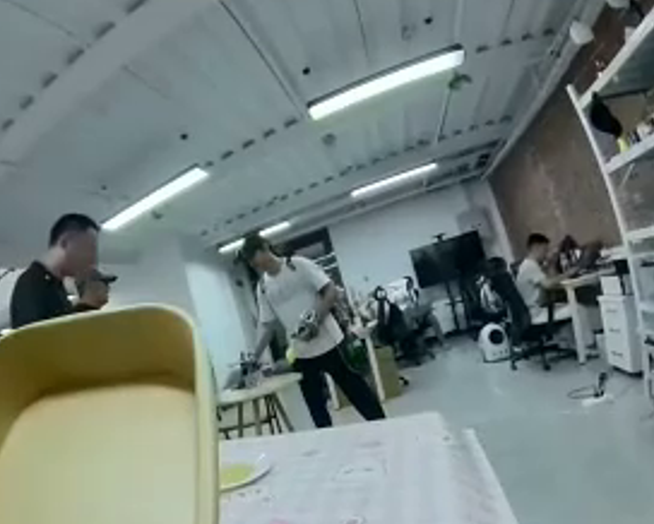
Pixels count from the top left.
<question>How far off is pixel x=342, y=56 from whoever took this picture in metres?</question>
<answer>~3.08 metres</answer>
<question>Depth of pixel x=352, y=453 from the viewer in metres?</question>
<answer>~0.61 metres</answer>
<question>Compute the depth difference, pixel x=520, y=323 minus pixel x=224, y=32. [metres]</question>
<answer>~1.41 metres</answer>
